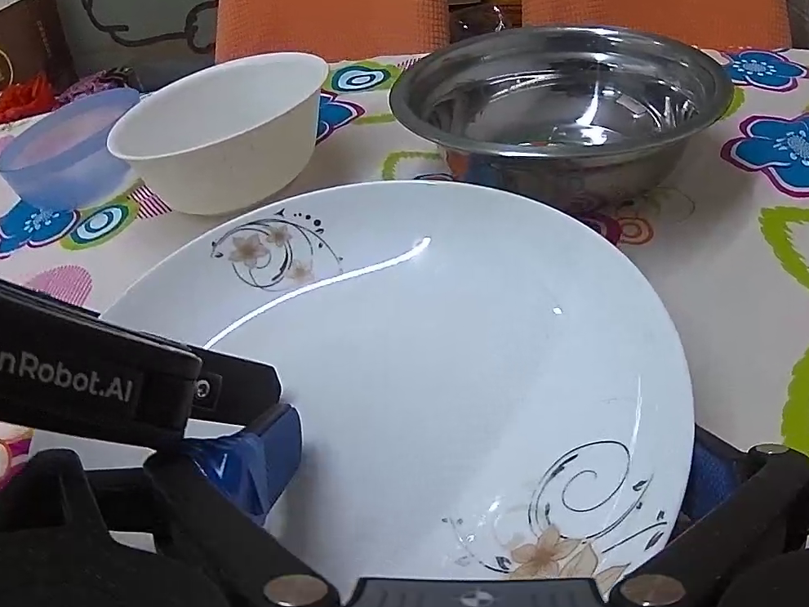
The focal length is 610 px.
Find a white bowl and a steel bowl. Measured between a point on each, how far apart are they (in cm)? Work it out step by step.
White bowl: pixel (236, 152), depth ≈ 23.6 cm
Steel bowl: pixel (576, 119), depth ≈ 27.6 cm
Difference across the image ≈ 14.7 cm
Depth difference = 27.6 - 23.6 = 4.0 cm
Straight-line distance = √(difference across the image² + depth difference²) = √(14.7² + 4.0²) = 15.2 cm
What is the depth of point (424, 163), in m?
0.290
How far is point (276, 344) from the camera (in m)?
0.176
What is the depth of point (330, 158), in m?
0.305
